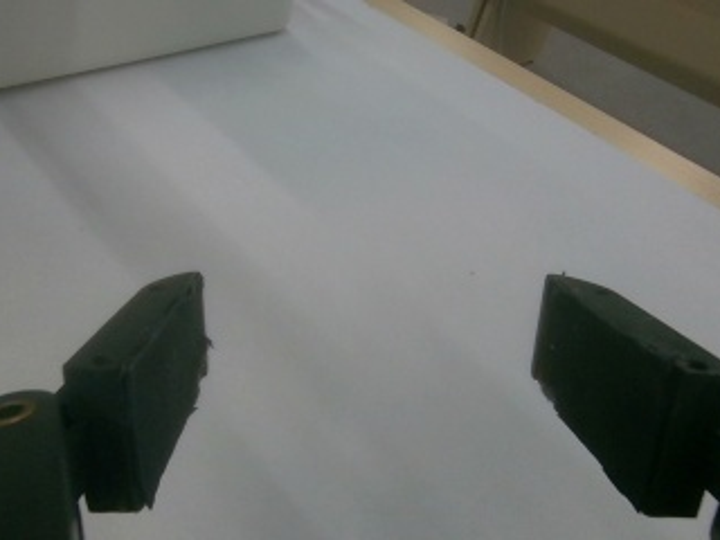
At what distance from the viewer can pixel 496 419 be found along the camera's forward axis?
0.695 ft

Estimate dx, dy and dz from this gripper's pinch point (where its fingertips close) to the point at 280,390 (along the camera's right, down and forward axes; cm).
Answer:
(-3.4, 4.3, 8.6)

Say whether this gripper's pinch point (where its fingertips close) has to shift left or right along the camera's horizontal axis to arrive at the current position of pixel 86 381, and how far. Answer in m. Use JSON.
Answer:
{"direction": "left", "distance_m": 0.038}

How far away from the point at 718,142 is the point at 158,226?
2183mm

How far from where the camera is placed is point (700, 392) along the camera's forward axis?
2.67 inches

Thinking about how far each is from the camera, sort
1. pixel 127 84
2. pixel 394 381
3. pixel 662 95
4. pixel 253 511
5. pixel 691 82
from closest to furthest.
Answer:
pixel 253 511 < pixel 394 381 < pixel 127 84 < pixel 691 82 < pixel 662 95

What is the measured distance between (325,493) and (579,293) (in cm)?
12.8

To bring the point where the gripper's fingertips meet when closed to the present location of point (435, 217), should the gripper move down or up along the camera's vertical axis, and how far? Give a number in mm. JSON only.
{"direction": "up", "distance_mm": 37}

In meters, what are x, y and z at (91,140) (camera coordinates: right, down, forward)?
(-0.156, -0.075, 0.272)

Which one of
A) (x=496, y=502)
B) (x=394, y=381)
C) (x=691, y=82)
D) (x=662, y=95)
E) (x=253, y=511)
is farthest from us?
(x=662, y=95)

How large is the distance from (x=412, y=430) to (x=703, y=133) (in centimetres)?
215.7

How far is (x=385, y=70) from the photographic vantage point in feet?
1.313

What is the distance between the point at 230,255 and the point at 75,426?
179 mm

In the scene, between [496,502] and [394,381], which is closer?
[496,502]

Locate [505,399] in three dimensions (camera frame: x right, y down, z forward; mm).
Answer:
(63, 57, 219)

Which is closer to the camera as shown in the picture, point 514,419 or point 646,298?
point 514,419

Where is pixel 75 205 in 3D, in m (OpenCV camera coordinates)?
(-0.145, -0.033, 0.238)

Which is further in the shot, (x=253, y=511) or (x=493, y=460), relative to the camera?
(x=493, y=460)

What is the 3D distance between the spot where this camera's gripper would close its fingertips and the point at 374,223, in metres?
0.166

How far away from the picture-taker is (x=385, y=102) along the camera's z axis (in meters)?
0.366

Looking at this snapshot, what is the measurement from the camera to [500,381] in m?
0.225

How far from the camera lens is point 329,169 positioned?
30.0 cm

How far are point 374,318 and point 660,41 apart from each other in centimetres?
160.0

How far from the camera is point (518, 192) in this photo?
1.067 feet

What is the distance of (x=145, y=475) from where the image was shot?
6.9 centimetres

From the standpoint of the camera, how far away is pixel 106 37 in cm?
30.5

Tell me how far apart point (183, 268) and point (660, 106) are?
2.189 meters
